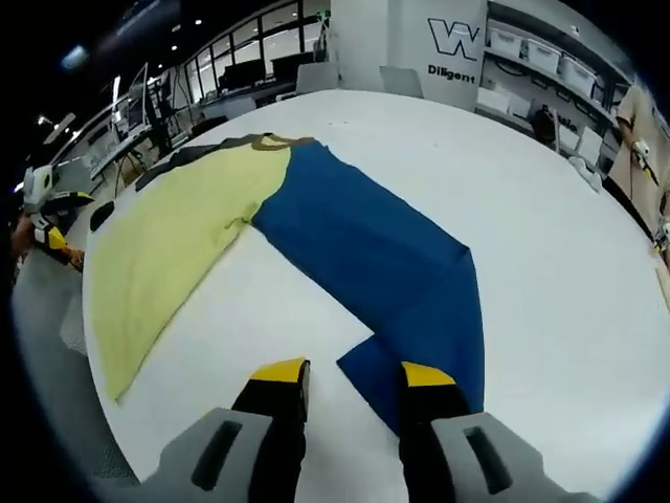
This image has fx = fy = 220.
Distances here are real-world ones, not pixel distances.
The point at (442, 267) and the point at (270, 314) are 13.5 centimetres apart.
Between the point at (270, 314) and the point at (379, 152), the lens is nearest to the point at (270, 314).
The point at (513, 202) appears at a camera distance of 23.1 centimetres.
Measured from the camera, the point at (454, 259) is 17.0 centimetres away.
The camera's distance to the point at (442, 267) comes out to 16.5 centimetres.
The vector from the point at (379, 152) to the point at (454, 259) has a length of 21.8 centimetres.
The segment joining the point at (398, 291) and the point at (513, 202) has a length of 22.9 centimetres.
